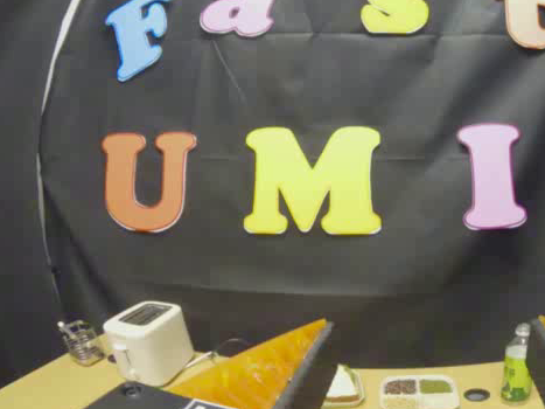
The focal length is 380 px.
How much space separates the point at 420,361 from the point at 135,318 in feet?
2.458

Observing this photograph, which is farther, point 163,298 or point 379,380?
point 163,298

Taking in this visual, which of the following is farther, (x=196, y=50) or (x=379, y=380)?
(x=196, y=50)

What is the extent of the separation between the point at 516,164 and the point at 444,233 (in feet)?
0.943

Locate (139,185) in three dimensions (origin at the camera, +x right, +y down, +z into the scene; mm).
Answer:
(-406, -55, 1072)

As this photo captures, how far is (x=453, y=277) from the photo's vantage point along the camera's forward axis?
87.4 cm

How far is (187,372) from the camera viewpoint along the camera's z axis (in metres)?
0.853

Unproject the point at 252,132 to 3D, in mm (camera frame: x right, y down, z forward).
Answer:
(-63, -222, 1045)

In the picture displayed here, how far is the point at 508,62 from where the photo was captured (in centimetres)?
82.6

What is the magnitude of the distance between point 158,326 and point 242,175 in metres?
0.508

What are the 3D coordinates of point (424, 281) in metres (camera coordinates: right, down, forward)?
(0.381, 0.232, 0.899)

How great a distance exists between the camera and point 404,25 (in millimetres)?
927

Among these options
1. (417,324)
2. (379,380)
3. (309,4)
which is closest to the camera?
(379,380)

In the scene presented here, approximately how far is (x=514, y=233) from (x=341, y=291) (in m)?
0.496

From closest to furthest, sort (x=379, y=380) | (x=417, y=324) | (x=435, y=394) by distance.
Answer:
(x=435, y=394) < (x=379, y=380) < (x=417, y=324)

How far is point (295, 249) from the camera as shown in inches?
39.49

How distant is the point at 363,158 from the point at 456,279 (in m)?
0.443

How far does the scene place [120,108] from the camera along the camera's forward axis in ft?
3.530

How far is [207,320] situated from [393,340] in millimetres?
534

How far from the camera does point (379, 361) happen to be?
36.83 inches

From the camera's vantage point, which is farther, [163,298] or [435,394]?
[163,298]

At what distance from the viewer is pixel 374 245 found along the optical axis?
37.09 inches

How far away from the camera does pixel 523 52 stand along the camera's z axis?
0.810 metres
